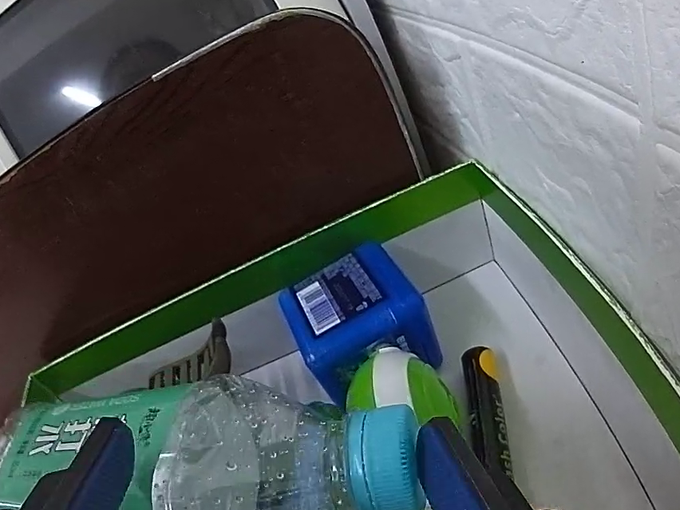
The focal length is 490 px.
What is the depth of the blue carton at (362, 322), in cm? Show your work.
Physical size ≈ 5.4 cm
Edges: (300, 351), (421, 296)
Size in pixels = √((421 − 300)² + (351 − 296)²) = 133 px
Depth = focal length × physical size ÷ size in pixels = 490 × 5.4 ÷ 133 = 19.9 cm
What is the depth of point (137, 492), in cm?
11.7
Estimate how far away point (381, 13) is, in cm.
22.1
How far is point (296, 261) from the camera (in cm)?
23.3
